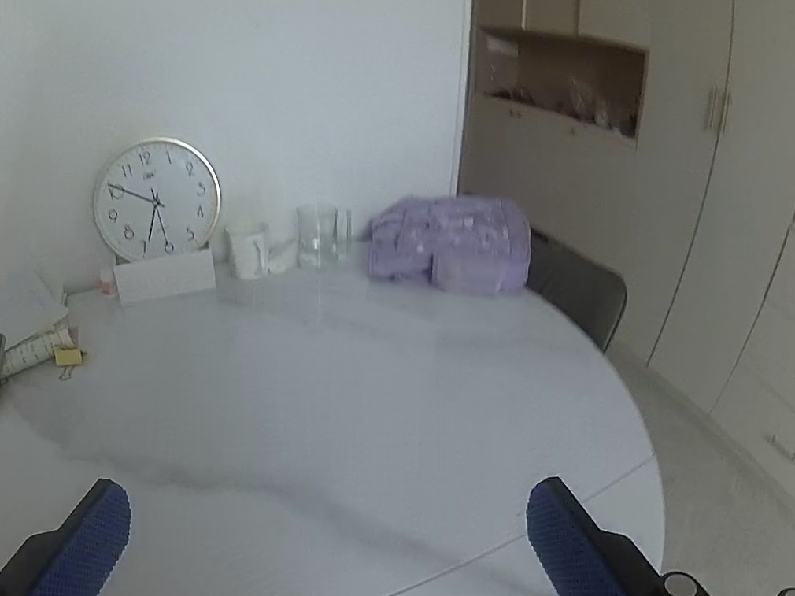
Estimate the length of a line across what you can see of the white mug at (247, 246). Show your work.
Actual size ≈ 11.2 cm
Endpoints: (246, 224), (250, 279)
Size in pixels = √((250 − 246)² + (279 − 224)²) = 55 px
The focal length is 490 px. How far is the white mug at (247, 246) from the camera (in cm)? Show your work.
Distance = focal length × actual size / size in pixels = 490 × 11.2 / 55 = 99.8 cm
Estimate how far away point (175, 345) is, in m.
0.784
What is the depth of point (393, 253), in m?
0.942
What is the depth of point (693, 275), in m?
1.586
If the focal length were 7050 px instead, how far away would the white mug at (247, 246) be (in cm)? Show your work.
Distance = focal length × actual size / size in pixels = 7050 × 11.2 / 55 = 1435.6 cm
